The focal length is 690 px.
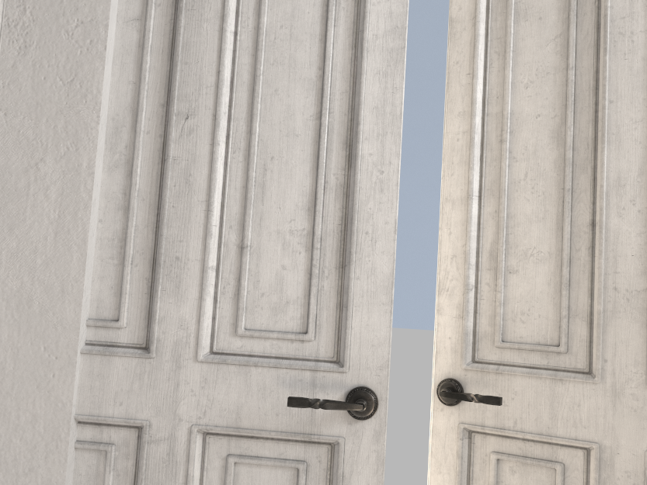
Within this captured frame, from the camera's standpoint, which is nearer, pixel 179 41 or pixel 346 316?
pixel 346 316

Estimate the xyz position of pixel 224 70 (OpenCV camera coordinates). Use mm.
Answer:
(-257, -450, 1796)

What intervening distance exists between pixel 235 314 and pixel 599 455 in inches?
39.9

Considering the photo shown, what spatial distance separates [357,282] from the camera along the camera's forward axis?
1702 mm

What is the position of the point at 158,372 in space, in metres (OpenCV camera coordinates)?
(-0.41, 0.33, 1.74)

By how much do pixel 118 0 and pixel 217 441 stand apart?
120 centimetres

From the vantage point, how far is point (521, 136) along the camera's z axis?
6.60 ft

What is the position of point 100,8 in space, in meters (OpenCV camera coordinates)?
(-0.59, -0.62, 1.83)

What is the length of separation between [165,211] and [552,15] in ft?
4.09

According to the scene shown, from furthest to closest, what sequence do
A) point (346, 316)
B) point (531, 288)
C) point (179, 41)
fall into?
1. point (531, 288)
2. point (179, 41)
3. point (346, 316)

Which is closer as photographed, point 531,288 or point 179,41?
point 179,41

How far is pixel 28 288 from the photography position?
1.78m

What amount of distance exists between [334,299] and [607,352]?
0.74 m

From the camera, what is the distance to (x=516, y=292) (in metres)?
1.97

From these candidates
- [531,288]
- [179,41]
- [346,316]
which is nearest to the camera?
[346,316]

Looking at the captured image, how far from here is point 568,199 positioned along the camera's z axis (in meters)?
1.91

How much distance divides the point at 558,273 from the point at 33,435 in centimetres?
145

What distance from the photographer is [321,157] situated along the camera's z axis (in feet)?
5.76

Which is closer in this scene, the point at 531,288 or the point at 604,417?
the point at 604,417

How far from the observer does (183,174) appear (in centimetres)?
178

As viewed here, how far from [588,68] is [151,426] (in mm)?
1526

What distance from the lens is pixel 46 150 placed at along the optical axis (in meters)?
1.81

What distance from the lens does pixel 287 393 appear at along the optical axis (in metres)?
1.70
